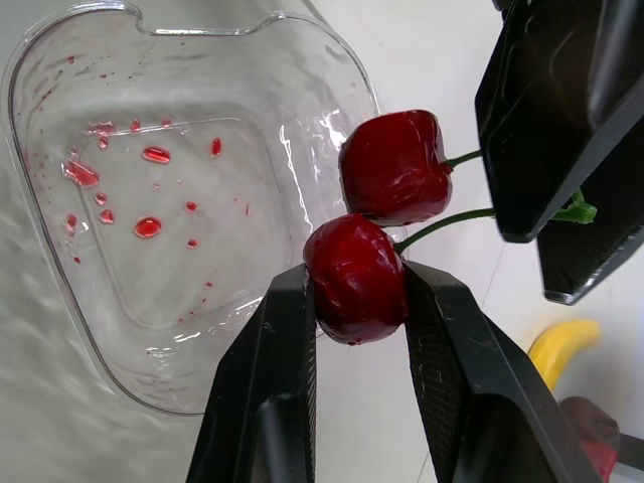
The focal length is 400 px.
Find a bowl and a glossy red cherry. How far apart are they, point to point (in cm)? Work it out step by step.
Bowl: pixel (175, 151), depth: about 20.5 cm
Glossy red cherry: pixel (356, 269), depth: about 8.7 cm
Difference in the image plane: about 9.9 cm
Depth difference = 20.5 - 8.7 = 11.8 cm
Total distance = sqrt(difference in the image plane^2 + depth difference^2) = sqrt(9.9^2 + 11.8^2) = 15.4 cm
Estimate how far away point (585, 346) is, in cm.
45.4
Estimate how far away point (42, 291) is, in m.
0.172
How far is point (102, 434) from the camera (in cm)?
18.2
